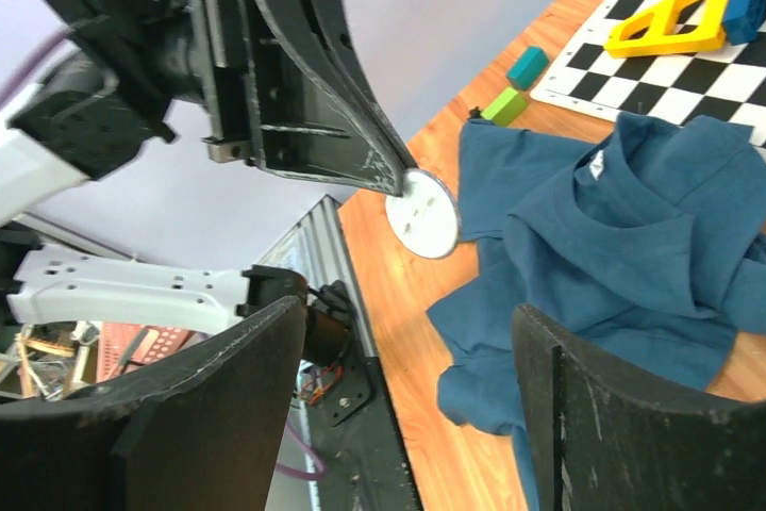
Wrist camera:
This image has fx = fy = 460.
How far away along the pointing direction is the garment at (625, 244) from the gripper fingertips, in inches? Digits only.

5.4

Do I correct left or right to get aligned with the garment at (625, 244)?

right

